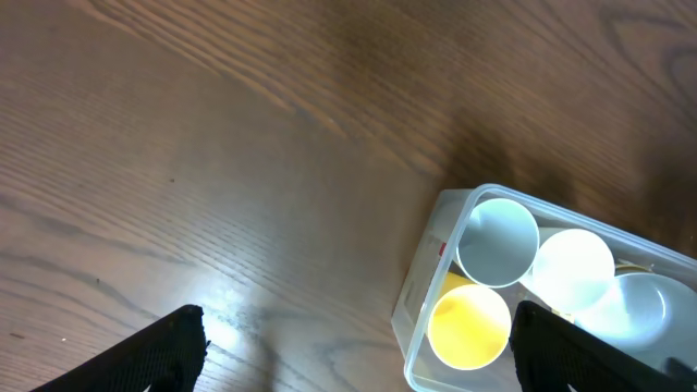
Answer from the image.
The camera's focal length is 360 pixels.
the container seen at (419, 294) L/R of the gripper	Right
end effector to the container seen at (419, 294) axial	17.5 centimetres
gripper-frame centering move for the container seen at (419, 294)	6.1 centimetres to the right, 14.6 centimetres down
